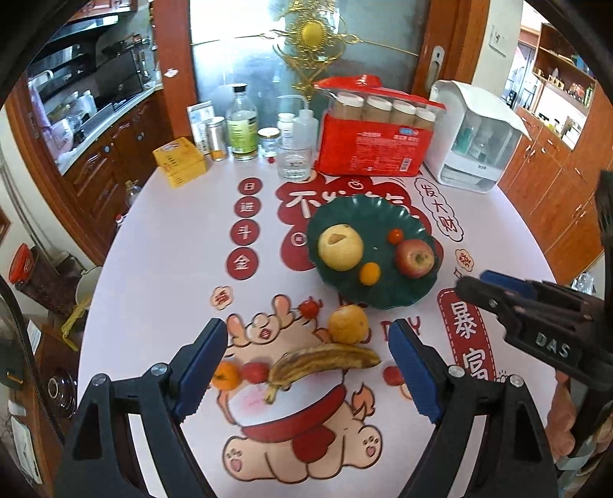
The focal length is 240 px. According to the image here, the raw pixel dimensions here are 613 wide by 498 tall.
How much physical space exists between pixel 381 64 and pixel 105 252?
4.998ft

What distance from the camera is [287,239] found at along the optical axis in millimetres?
414

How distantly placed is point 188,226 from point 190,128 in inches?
13.54

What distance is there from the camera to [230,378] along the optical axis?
0.818ft

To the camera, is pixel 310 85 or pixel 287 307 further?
pixel 310 85

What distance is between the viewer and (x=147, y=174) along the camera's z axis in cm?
145.4

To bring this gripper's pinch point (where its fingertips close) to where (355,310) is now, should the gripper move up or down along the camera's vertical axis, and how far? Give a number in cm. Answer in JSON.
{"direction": "down", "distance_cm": 2.9}

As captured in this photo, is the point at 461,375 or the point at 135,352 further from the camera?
the point at 135,352

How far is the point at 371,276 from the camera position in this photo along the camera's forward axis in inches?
13.65

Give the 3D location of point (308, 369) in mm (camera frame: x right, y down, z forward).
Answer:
(5, 133, 265)

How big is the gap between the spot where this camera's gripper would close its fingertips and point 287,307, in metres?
0.21

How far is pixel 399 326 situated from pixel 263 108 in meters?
0.63

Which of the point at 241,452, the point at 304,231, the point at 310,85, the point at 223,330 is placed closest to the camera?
the point at 223,330

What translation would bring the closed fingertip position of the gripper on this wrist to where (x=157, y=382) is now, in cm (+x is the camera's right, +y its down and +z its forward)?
(-5.3, 0.9, -6.7)

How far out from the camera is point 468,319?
0.34 metres

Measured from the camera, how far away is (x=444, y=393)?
0.208 ft

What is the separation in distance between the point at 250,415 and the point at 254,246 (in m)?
0.27

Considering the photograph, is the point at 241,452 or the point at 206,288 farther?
the point at 206,288

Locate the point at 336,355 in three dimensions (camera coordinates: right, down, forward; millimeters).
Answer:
(39, 118, 272)

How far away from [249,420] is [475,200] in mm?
751

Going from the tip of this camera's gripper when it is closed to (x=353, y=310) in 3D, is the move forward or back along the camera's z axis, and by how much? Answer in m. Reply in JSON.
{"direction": "forward", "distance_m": 0.158}

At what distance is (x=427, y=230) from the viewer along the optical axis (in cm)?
45.4

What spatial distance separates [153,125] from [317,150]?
5.907 feet

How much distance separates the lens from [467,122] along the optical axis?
0.40 metres

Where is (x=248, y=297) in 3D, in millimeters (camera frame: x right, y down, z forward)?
(-85, 56, 346)

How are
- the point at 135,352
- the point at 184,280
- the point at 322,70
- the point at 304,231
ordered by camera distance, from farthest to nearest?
the point at 322,70
the point at 304,231
the point at 184,280
the point at 135,352

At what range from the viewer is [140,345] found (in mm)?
283
